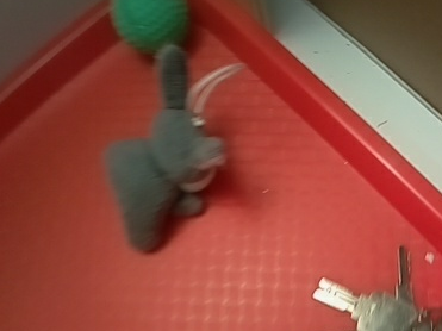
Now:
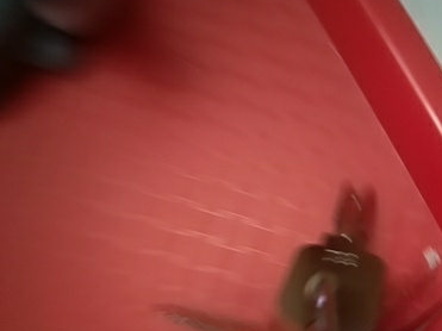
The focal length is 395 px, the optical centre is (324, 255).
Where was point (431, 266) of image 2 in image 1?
[432, 267]
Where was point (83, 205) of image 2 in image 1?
[230, 287]
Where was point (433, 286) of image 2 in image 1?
[436, 276]
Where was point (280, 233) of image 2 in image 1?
[345, 273]
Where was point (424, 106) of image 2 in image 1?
[405, 185]
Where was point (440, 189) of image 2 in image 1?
[425, 225]
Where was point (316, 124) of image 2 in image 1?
[346, 206]
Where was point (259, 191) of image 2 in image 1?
[326, 252]
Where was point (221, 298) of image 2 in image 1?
[323, 317]
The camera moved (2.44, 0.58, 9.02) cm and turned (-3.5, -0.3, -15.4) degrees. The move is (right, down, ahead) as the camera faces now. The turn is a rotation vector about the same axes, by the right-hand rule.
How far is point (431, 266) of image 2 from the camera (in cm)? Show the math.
Same point in image 1: (432, 267)
Lens distortion: small
Corrected for the turn = (432, 267) rotated by (3.5, 0.3, 15.4) degrees = (430, 272)
Disparity in y = 272 - 266 = 6 px, too small to triangulate
Estimated depth ≈ 12.0 cm
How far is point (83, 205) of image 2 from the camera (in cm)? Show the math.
Same point in image 1: (230, 287)
Lens distortion: too large to triangulate
Estimated depth ≈ 11.7 cm
